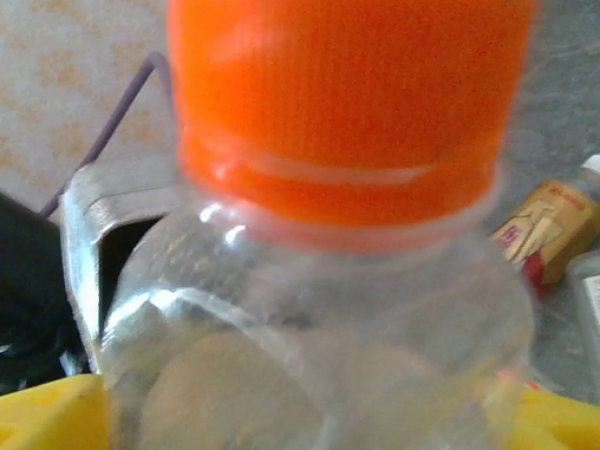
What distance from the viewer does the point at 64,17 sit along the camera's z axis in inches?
22.04

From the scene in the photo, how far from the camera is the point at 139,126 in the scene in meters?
0.656

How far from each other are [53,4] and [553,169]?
2.010 ft

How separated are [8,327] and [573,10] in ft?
2.284

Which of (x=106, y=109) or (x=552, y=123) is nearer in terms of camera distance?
(x=552, y=123)

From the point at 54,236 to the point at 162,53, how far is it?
0.515 meters

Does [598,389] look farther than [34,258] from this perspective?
Yes

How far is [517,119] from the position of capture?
0.562m

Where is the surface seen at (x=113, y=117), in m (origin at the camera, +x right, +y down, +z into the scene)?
(-0.258, -0.149, 0.626)

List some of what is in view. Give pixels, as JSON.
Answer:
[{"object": "ribbed orange cap", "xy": [344, 73]}, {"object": "clear bottle", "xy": [308, 369]}]

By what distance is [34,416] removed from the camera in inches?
2.77

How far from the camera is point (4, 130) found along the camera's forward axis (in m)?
0.580

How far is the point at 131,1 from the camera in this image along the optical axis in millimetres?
586

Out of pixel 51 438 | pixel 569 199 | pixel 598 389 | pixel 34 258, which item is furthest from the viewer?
pixel 569 199

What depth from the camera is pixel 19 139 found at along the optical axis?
1.944 ft

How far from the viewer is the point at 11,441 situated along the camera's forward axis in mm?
64

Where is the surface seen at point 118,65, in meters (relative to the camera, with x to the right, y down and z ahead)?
(-0.245, -0.215, 0.608)

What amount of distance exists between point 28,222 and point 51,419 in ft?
0.423
